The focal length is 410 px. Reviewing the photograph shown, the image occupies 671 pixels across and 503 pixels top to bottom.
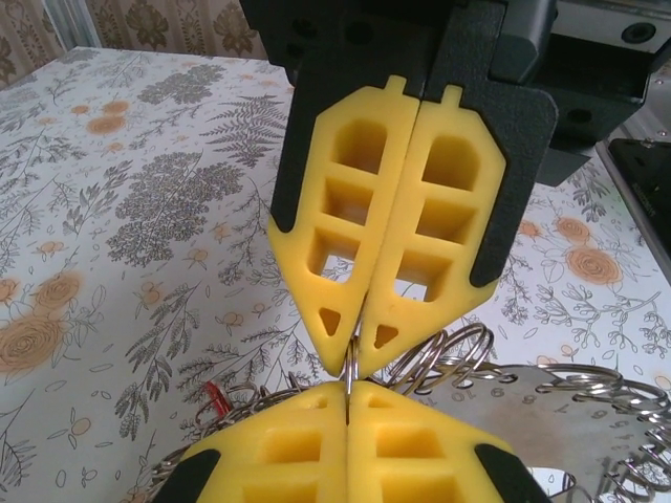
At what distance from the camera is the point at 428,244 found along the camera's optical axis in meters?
0.085

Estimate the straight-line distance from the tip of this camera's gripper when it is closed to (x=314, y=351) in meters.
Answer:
0.166

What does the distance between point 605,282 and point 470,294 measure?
0.275 m

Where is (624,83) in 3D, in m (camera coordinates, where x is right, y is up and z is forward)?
(0.071, 0.042, 0.100)

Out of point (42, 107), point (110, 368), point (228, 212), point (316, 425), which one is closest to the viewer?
point (316, 425)

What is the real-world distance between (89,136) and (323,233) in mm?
447

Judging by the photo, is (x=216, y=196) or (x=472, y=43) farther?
(x=216, y=196)

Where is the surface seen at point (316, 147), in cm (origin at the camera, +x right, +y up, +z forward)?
(-0.5, 2.2, 8.8)

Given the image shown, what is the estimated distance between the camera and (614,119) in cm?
10.6

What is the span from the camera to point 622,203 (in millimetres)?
367

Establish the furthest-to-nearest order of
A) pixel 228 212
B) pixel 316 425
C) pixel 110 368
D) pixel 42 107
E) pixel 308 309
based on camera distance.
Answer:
pixel 42 107 → pixel 228 212 → pixel 110 368 → pixel 308 309 → pixel 316 425

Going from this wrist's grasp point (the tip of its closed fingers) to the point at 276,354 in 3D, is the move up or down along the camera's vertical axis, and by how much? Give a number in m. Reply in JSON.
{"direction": "down", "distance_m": 0.030}

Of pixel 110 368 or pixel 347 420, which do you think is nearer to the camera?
pixel 347 420

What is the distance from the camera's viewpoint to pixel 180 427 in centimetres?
22.1

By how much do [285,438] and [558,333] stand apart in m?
0.250

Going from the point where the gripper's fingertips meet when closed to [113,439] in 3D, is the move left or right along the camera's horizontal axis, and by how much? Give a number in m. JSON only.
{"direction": "left", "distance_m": 0.122}

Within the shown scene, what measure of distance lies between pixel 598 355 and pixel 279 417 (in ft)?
0.841

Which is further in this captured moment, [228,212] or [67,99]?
[67,99]

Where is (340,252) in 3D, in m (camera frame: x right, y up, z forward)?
(0.000, 0.000, 0.099)

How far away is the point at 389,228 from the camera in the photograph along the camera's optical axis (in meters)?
0.086

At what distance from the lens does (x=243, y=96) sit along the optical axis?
50.3cm

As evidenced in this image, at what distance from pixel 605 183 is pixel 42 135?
1.895ft

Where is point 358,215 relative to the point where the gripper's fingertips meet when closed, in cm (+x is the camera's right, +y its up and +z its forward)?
(0.3, 4.3, 0.3)

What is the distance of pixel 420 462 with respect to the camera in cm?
6.0

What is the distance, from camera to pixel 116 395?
9.18 inches

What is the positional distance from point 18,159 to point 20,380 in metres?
0.265

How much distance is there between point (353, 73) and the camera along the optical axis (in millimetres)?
85
